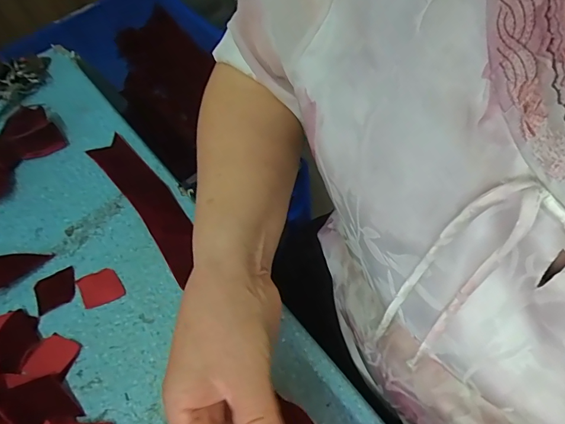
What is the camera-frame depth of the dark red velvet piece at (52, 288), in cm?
36.4
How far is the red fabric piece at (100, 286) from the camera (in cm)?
36.0
